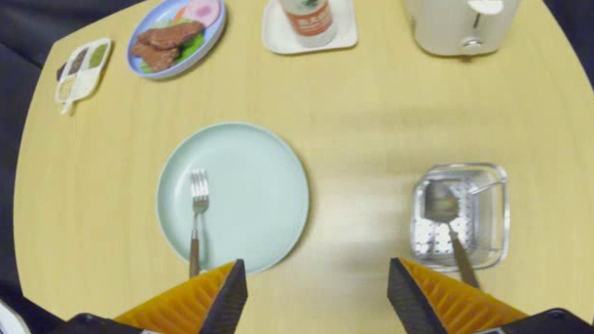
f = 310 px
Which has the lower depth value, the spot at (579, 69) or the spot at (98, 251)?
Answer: the spot at (579, 69)
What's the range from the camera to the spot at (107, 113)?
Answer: 484 mm
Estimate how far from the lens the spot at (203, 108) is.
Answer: 433 mm
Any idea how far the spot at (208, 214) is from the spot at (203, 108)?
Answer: 175 mm
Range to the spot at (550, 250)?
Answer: 265 mm
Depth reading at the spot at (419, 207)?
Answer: 288 mm
